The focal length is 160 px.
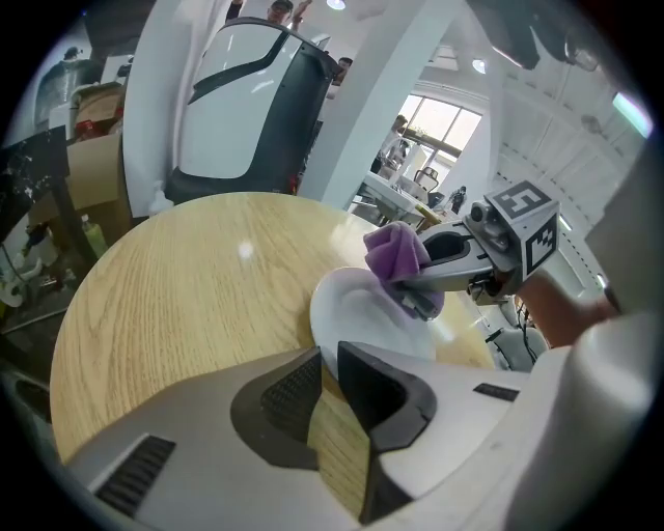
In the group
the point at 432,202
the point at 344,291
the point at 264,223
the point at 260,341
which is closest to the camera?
the point at 260,341

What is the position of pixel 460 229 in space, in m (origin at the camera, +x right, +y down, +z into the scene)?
(0.169, -0.053, 0.170)

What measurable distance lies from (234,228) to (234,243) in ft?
0.09

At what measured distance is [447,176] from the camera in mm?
3814

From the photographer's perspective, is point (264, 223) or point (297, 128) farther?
point (297, 128)

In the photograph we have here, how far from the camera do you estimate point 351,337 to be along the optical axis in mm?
144

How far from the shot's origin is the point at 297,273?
0.17 m

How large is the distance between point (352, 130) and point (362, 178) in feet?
0.83

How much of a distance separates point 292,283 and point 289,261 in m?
0.03

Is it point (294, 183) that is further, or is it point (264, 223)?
point (294, 183)

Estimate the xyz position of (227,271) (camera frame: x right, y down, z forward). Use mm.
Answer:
(-98, 1, 133)

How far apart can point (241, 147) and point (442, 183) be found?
18.491 feet

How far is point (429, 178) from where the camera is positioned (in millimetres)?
2369

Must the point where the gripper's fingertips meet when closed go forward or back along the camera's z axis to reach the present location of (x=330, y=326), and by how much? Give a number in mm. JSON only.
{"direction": "forward", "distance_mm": 28}

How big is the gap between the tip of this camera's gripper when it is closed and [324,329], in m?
0.03

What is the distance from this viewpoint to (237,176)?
24.87 inches

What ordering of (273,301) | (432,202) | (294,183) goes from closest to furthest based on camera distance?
(273,301)
(294,183)
(432,202)

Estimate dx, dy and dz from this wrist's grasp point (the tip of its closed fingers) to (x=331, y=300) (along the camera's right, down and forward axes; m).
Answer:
(-0.008, -0.024, 0.040)

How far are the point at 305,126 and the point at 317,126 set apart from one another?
0.241 feet

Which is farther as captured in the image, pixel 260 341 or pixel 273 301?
pixel 273 301

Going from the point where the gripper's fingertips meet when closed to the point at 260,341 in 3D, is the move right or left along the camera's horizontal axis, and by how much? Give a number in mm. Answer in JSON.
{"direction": "left", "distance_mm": 62}

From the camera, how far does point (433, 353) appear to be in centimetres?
15.6

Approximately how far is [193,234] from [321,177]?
26.57 inches

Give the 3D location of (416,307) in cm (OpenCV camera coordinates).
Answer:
(10.5, 4.7, 17.9)

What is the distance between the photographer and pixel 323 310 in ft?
0.45

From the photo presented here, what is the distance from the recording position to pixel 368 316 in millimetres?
164

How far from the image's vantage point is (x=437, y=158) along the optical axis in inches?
155.55
